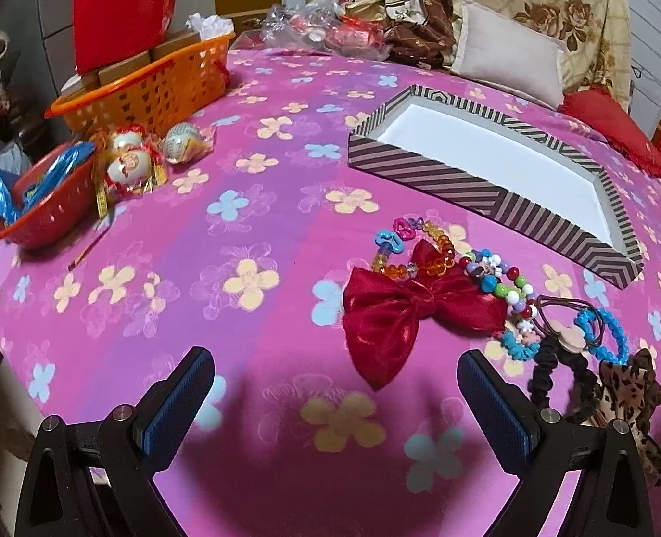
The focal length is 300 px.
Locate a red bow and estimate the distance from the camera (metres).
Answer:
[387,314], 0.170 metres

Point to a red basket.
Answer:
(45,208)

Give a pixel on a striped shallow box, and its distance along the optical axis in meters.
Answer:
[416,170], 0.246 meters

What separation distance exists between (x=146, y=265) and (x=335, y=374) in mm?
172

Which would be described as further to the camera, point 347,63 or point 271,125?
point 347,63

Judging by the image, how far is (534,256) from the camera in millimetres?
218

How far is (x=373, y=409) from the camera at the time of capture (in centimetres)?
14.8

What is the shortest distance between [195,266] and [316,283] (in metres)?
0.094

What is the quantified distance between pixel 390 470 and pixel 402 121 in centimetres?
38.5

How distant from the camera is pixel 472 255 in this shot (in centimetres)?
20.3

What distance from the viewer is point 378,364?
0.499ft

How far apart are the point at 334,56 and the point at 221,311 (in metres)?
0.765

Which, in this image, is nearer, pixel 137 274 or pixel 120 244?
pixel 137 274

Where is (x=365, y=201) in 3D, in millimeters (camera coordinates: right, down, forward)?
(31, -59, 253)

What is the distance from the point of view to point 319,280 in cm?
20.1

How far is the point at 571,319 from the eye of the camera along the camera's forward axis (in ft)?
0.584

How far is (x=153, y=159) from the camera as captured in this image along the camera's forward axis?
0.892ft

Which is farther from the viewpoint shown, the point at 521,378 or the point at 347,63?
the point at 347,63

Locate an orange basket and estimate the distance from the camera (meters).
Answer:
(156,88), 0.288 meters

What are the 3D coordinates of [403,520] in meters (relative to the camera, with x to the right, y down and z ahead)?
(0.037, 0.129, 0.107)

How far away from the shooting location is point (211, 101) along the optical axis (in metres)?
0.428
